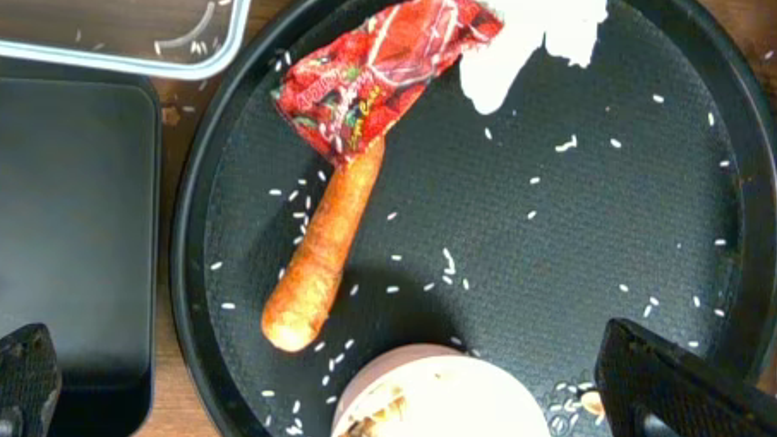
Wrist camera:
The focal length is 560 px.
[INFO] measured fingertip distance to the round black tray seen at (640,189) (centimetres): 30.8
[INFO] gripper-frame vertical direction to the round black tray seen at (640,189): down
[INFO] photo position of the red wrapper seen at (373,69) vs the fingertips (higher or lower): higher
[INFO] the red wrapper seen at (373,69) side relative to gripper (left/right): right
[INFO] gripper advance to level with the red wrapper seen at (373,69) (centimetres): 22.4
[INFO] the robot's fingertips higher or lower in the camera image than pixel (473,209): lower
